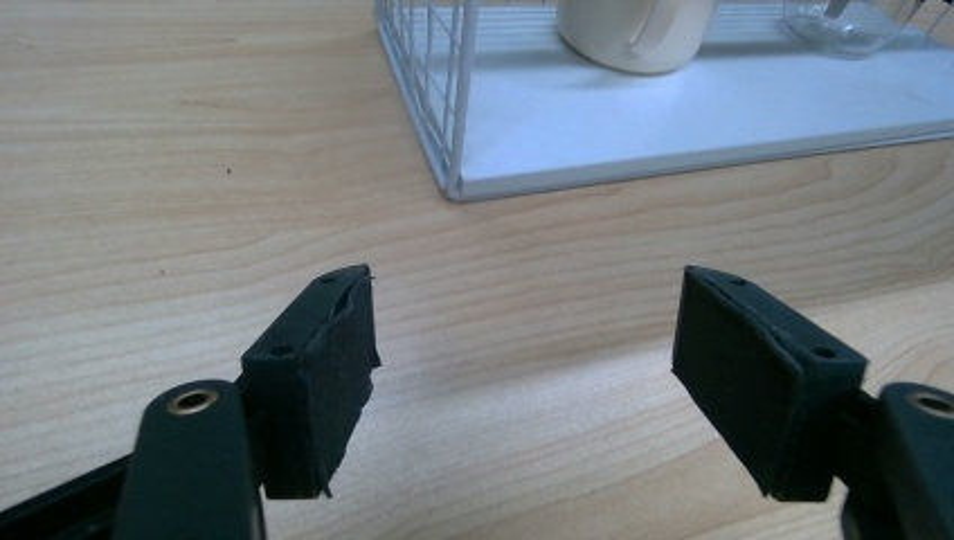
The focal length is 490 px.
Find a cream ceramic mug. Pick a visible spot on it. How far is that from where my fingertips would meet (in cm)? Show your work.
Where the fingertips would meet: at (518, 302), depth ~ 11.4 cm
Cream ceramic mug: at (637, 37), depth ~ 24.8 cm
Ahead = object depth - fingertip depth = 24.8 - 11.4 = 13.4 cm
Right of the fingertips ~ 7.2 cm
Down from the fingertips ~ -12.6 cm
Total distance = sqrt(ahead**2 + right**2 + down**2) = sqrt(13.4**2 + 7.2**2 + (-12.6)**2) = 19.8 cm
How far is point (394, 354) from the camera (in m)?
0.165
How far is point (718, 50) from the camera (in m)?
0.301
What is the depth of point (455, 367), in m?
0.165
